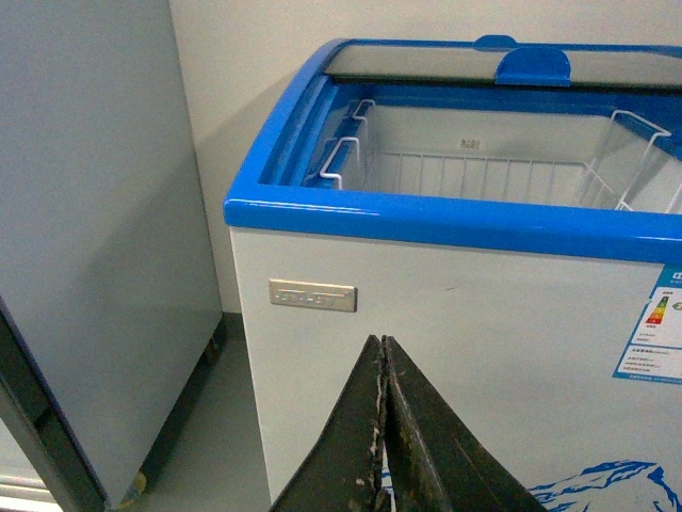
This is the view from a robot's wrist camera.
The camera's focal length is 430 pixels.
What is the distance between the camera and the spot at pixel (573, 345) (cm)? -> 31.6cm
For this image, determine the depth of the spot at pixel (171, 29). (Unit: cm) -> 76.9cm
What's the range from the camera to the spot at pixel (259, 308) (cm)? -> 34.7cm
